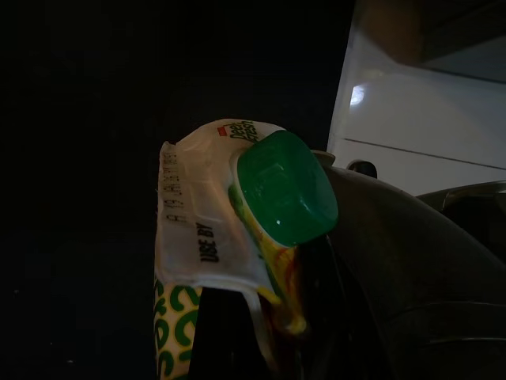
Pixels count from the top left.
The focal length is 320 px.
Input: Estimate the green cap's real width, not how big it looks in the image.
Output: 0.019 metres
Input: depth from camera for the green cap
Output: 0.067 metres
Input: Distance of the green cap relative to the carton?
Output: 0.017 metres
